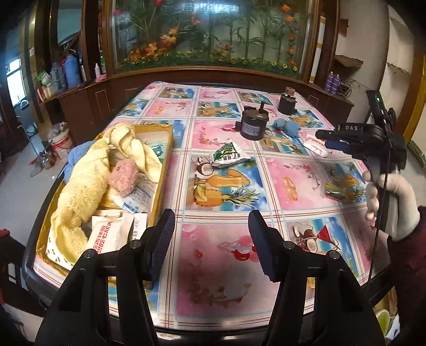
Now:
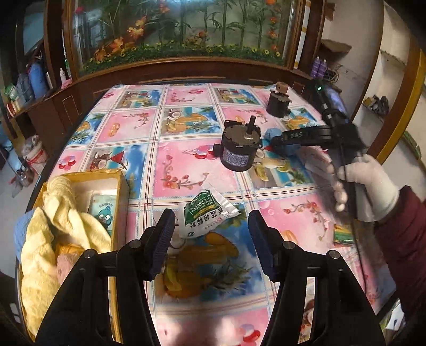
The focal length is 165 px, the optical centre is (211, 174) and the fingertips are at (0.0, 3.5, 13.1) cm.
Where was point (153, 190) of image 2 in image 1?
[191, 144]
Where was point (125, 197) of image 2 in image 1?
[170, 146]
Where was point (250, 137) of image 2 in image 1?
[261, 115]
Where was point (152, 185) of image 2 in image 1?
[191, 141]
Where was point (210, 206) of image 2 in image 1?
[232, 151]
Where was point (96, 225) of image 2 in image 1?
[151, 152]
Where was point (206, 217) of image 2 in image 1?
[229, 157]
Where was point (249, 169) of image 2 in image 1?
[260, 139]
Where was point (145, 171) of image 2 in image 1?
[185, 134]
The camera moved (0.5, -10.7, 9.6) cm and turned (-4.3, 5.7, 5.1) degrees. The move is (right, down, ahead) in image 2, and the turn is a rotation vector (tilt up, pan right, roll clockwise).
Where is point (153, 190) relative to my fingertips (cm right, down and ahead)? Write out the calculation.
Same point in image 1: (191, 144)
Lens distortion: small
With the camera's turn undone = (191, 144) rotated by (4.3, -5.7, -5.1) degrees = (170, 133)
Disparity in y = 133 − 190 = -57 px
Pixels from centre = 133 − 174 = -41 px
Depth = (focal length × move down − pixels from centre × move ahead) / disparity = (165 × (-10.7) − (-41) × 9.6) / (-57) = (-1765.5 − (-393.6)) / (-57) = -1371.9 / (-57) = 24.1 cm
Right of the camera ≈ -8.9 cm
Down from the camera ≈ 2.6 cm
Offset = (right, down, depth) − fingertips = (-8.9, 2.6, 24.1) − (0.0, 3.5, 13.1) = (-8.9, -0.9, 11.0) cm
Between the fingers? no
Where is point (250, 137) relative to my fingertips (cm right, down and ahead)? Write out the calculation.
Same point in image 1: (261, 115)
Lens distortion: too large to triangulate
Depth by eye ≈ 23.5 cm
Right of the camera ≈ 5.8 cm
Down from the camera ≈ -5.5 cm
Offset = (right, down, depth) − fingertips = (5.8, -5.5, 23.5) − (0.0, 3.5, 13.1) = (5.8, -9.0, 10.4) cm
Between the fingers? no
